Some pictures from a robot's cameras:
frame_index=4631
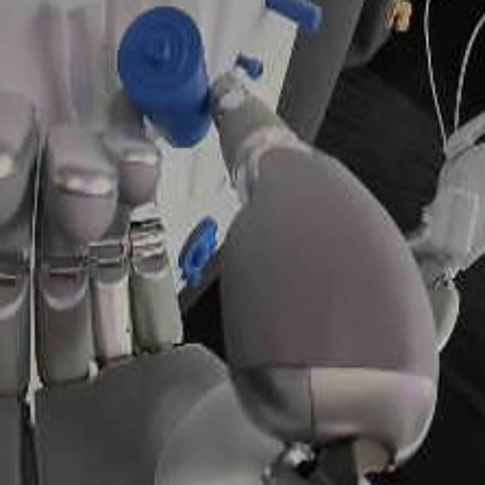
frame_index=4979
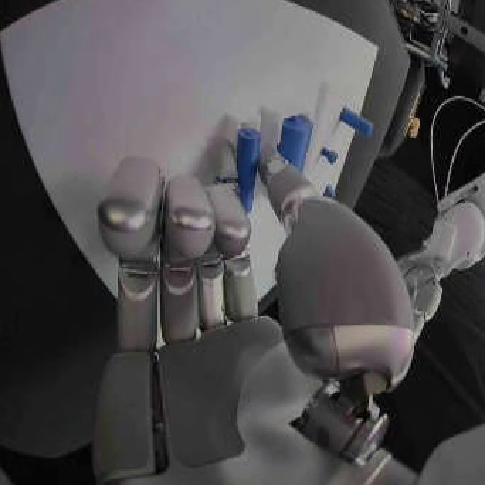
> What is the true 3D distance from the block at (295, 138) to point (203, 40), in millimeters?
I'd say 86mm.
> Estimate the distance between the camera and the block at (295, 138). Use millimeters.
That's 132mm.
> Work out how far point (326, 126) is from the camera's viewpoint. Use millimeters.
Its depth is about 205mm.
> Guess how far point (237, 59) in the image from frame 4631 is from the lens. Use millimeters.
200mm or so.
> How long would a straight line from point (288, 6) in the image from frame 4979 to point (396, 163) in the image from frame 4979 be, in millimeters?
Best guess: 2903mm.
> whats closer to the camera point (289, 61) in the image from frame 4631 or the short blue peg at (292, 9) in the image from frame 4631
Pretty sure it's the short blue peg at (292, 9) in the image from frame 4631.
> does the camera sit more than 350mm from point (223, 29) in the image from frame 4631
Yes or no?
No
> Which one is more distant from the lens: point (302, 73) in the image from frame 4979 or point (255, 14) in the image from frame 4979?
Point (302, 73) in the image from frame 4979 lies farther out.
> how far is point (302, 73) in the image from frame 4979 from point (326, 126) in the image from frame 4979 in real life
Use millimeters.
Around 89mm, point to point.
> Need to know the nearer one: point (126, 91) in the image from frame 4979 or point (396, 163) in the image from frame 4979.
Point (126, 91) in the image from frame 4979 is closer.
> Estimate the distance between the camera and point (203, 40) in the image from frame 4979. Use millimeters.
78mm from the camera.
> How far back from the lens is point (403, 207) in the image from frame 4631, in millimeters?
Its depth is about 1444mm.
